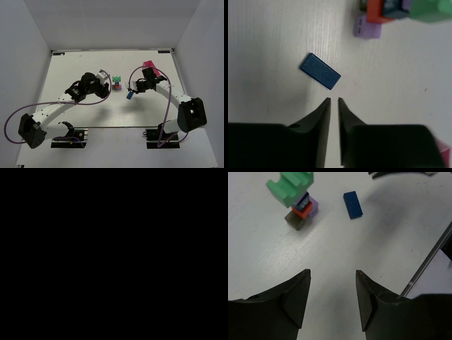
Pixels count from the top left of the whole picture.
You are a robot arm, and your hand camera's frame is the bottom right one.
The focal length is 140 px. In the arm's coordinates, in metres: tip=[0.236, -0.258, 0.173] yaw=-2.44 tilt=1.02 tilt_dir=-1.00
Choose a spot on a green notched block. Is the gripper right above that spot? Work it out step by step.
Green notched block: pixel (290, 186)
Where the gripper would land: (320, 273)
Gap right in the image ≈ -0.053 m
Gap up in the image ≈ 0.115 m
Image right, in the arm's axes = (cos(yaw), sin(yaw)) = (cos(-2.44), sin(-2.44)) = (-0.764, -0.645)
Image up, in the arm's axes = (-sin(yaw), cos(yaw)) = (0.645, -0.764)
Move = gap right × image right + gap up × image up = -0.053 × (-0.764, -0.645) + 0.115 × (0.645, -0.764) = (0.115, -0.054) m
New position = tip + move = (0.236, -0.258) + (0.115, -0.054) = (0.351, -0.312) m
Distance to move = √(0.115² + (-0.054)²) = 0.127 m
Lined up (within 0.02 m)? 0.127 ≥ 0.02, so no
